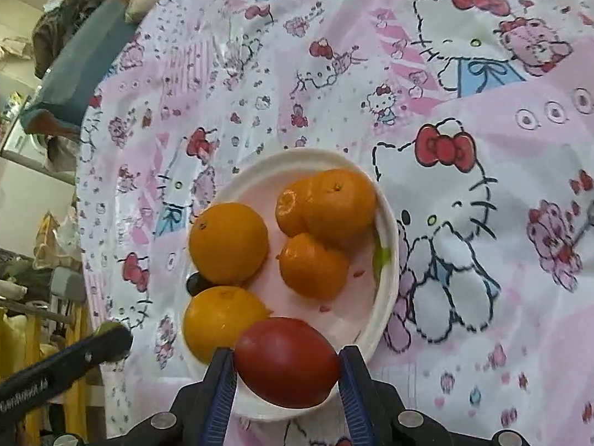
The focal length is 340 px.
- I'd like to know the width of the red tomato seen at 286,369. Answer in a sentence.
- The breadth of the red tomato seen at 286,369 is about 1.5 in.
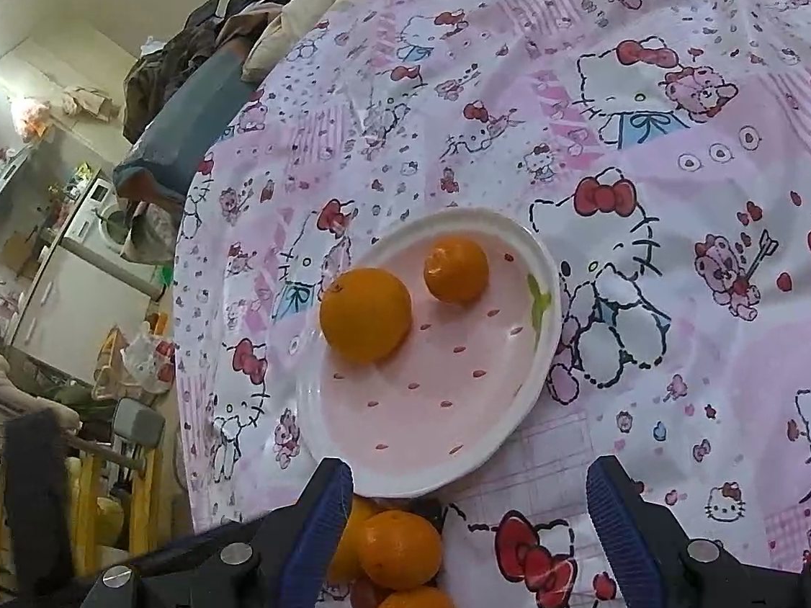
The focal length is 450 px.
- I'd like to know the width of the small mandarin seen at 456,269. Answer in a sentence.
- The breadth of the small mandarin seen at 456,269 is about 1.6 in.
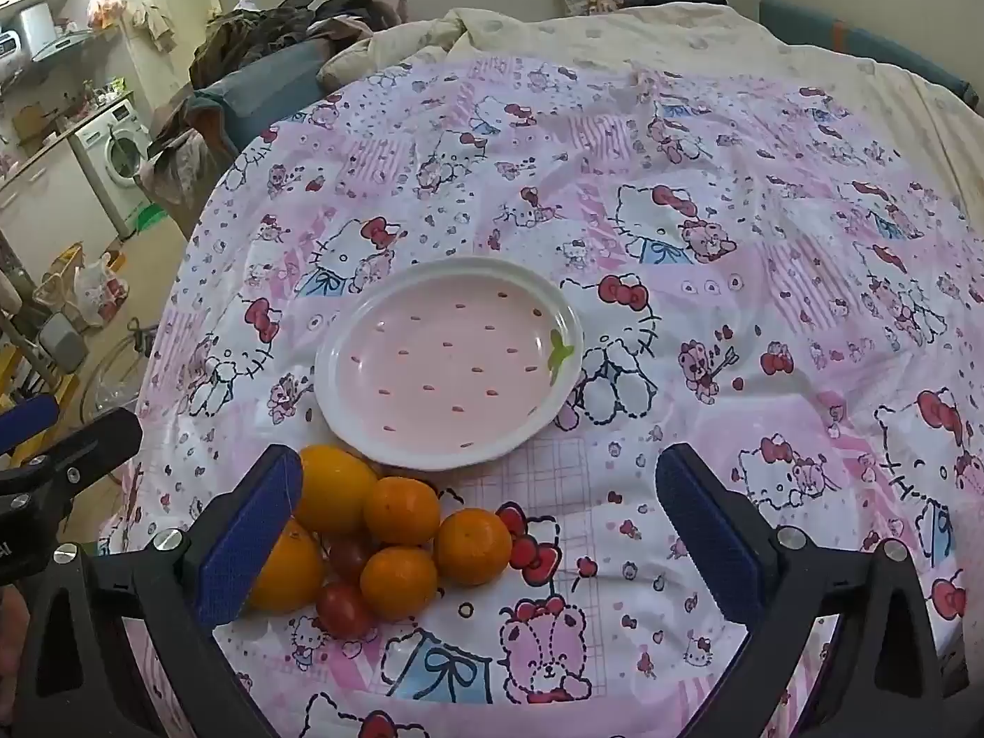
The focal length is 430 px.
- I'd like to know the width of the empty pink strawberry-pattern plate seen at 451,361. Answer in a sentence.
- The breadth of the empty pink strawberry-pattern plate seen at 451,361 is about 7.7 in.
